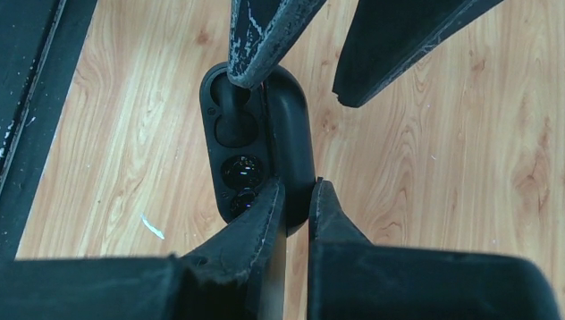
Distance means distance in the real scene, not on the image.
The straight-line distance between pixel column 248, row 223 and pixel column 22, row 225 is 36.7 centimetres.
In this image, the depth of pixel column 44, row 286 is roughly 3.5 centimetres.
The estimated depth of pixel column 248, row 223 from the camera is 10.1 centimetres.
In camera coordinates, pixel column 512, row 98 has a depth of 48.4 centimetres.
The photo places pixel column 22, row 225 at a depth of 38.0 centimetres.
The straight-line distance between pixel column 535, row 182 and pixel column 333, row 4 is 34.3 centimetres.
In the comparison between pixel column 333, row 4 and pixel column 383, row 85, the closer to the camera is pixel column 383, row 85.
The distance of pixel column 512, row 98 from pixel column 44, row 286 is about 56.4 centimetres.
